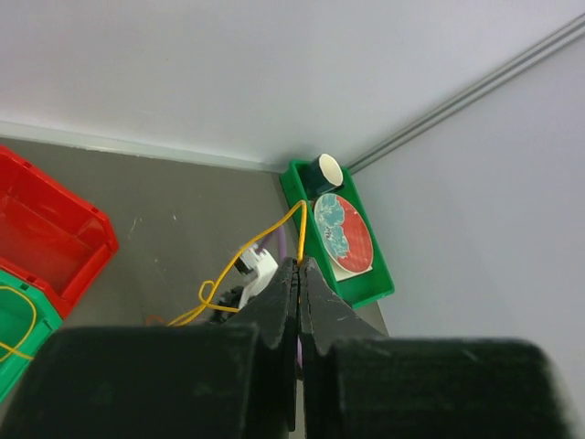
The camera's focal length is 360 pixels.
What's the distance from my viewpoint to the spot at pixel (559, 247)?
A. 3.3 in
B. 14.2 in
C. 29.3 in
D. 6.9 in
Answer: C
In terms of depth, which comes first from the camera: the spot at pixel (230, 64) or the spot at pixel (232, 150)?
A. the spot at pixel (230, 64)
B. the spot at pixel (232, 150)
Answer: A
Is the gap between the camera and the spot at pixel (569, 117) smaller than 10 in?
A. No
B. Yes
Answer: A
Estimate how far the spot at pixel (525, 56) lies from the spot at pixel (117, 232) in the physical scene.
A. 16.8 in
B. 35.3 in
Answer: B
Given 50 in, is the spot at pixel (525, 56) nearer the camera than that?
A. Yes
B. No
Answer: A
